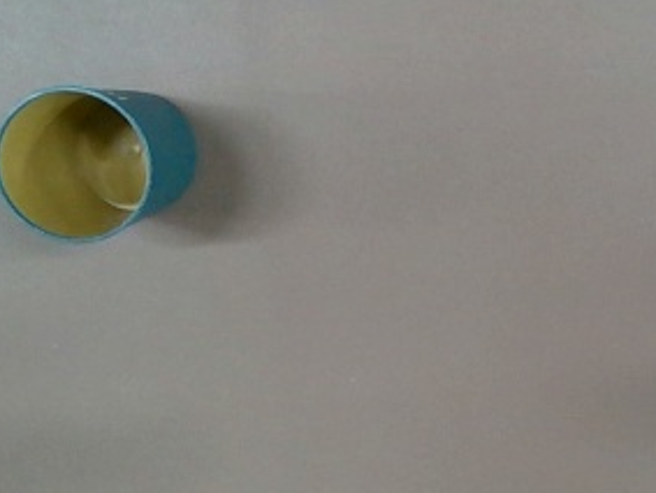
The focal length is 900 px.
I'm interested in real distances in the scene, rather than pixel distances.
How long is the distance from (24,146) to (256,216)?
0.138 metres

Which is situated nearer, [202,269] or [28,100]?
[28,100]

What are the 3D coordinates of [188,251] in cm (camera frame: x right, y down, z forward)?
(-8.6, 0.3, 58.5)

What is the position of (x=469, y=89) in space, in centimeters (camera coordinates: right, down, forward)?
(8.7, -9.6, 54.2)

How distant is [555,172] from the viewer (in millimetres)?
543

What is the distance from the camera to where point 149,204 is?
0.514 metres

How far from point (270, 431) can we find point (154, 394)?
79 mm

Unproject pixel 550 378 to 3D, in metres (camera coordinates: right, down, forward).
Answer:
(0.143, 0.085, 0.566)

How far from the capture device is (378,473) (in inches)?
23.35

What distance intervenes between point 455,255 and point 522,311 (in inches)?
2.20

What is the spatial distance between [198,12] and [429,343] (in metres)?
0.250

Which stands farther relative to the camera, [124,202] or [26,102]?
[124,202]

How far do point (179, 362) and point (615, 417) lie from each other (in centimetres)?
28.5

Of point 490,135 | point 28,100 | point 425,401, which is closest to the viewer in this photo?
point 28,100

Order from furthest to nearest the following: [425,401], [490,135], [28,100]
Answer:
[425,401] → [490,135] → [28,100]

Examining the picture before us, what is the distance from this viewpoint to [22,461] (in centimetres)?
62.6

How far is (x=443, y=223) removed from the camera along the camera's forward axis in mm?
558

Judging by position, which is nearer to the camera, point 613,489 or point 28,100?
point 28,100

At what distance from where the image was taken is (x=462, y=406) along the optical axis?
57.7cm

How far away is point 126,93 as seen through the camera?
54.2 cm

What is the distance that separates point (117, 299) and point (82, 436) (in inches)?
3.80

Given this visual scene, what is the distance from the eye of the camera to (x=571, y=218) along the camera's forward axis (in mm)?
546

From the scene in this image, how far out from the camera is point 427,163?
0.553 m
